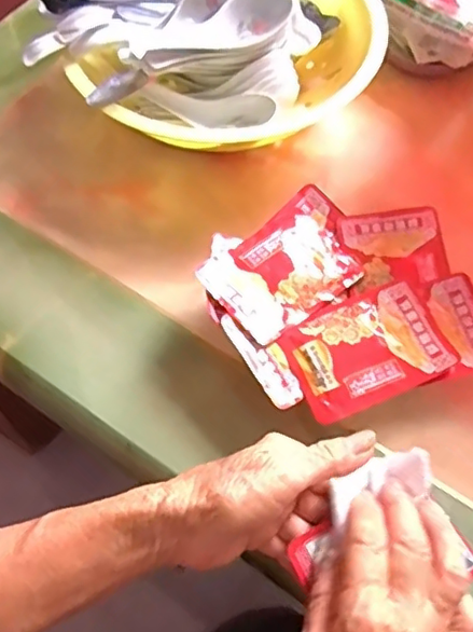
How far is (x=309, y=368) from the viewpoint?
15.81 inches

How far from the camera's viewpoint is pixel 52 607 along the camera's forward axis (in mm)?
304

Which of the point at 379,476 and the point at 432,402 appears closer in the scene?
the point at 379,476

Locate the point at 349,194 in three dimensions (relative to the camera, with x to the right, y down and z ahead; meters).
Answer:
(0.091, -0.098, 0.527)

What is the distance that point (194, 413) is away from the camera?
1.410 feet

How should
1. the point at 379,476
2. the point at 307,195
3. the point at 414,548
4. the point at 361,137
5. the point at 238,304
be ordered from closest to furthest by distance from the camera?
the point at 414,548, the point at 379,476, the point at 238,304, the point at 307,195, the point at 361,137

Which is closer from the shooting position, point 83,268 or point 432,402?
point 432,402

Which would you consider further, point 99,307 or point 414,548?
point 99,307

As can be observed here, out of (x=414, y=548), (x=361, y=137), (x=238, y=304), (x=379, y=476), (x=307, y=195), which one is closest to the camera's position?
(x=414, y=548)

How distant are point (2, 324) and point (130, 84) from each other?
20.1cm

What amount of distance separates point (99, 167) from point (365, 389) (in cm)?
28.5

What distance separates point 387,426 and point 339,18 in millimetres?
356

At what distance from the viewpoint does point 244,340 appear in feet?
1.336

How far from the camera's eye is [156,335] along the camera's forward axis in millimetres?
444

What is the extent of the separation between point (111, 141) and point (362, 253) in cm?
23.7

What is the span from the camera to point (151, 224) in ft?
1.635

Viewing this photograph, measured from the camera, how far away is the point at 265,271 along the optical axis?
434mm

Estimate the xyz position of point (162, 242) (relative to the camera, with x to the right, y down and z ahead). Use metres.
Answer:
(-0.057, -0.056, 0.489)

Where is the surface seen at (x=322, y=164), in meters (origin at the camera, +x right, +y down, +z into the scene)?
(0.070, -0.124, 0.536)

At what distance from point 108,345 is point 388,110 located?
31.7cm

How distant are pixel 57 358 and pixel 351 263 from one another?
21.5 centimetres

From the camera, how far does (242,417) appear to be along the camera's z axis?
1.385 feet

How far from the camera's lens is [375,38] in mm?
505
